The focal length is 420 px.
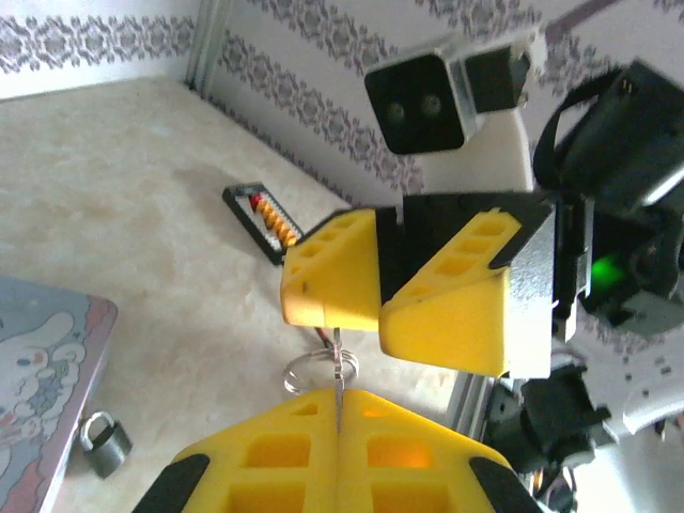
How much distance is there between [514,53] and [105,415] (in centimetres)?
35.8

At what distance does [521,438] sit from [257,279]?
13.92 inches

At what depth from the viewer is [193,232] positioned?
1.772 feet

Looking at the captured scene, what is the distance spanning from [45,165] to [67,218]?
95 mm

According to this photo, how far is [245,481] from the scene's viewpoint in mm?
56

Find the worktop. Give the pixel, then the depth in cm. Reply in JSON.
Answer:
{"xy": [128, 214], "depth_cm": 51.5}

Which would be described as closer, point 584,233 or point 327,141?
point 584,233

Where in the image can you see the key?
(338, 373)

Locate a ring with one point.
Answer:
[306, 376]

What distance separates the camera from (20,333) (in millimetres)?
301

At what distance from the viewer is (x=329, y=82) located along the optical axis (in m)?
0.729

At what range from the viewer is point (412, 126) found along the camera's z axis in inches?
7.14

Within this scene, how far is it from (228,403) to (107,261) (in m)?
0.207

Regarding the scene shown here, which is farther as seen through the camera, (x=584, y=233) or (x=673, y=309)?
(x=673, y=309)

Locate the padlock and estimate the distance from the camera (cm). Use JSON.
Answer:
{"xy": [102, 444], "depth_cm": 31.7}

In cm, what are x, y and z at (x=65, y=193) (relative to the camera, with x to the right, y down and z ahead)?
(-32.0, -7.8, 49.4)

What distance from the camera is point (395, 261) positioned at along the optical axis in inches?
7.96

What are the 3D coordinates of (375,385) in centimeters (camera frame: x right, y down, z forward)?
(4.8, 14.9, 50.1)

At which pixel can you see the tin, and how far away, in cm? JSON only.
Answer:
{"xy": [43, 352], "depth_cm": 29.9}

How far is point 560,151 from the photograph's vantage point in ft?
0.742

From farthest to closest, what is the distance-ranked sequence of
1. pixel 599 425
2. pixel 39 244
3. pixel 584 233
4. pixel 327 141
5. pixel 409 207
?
1. pixel 327 141
2. pixel 39 244
3. pixel 599 425
4. pixel 409 207
5. pixel 584 233

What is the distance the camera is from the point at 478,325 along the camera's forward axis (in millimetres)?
120
